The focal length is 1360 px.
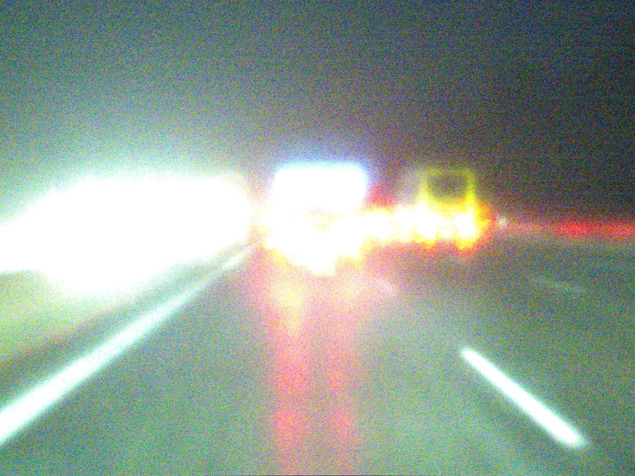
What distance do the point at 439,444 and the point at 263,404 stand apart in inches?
88.6

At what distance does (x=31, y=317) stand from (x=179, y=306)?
262 inches

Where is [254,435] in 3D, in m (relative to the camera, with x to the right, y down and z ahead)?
(-0.43, 1.34, 9.25)

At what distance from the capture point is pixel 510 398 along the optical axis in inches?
447

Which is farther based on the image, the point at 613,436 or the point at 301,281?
the point at 301,281

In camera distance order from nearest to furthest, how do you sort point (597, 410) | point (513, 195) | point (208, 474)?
point (208, 474) → point (597, 410) → point (513, 195)

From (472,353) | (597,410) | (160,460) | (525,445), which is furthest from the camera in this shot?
(472,353)

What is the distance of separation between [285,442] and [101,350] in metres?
6.21

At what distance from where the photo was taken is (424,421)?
32.7ft

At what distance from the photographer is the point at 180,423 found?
9.86m

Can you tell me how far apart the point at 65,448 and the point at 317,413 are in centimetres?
247

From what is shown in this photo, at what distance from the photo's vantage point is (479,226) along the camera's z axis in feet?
228

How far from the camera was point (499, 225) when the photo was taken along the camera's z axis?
69.6 meters

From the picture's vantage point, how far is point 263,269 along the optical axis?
28749mm

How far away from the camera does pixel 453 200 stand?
69.6m

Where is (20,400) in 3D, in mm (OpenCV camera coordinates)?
(-2446, 1327, 11201)

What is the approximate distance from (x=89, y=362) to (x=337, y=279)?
1554 cm

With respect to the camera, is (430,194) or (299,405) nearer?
(299,405)

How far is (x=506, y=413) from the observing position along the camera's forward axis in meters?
10.9

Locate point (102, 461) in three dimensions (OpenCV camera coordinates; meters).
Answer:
(-1.31, 1.36, 8.32)

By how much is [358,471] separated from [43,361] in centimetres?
662

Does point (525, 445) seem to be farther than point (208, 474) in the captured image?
Yes

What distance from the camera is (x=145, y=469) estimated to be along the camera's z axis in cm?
809
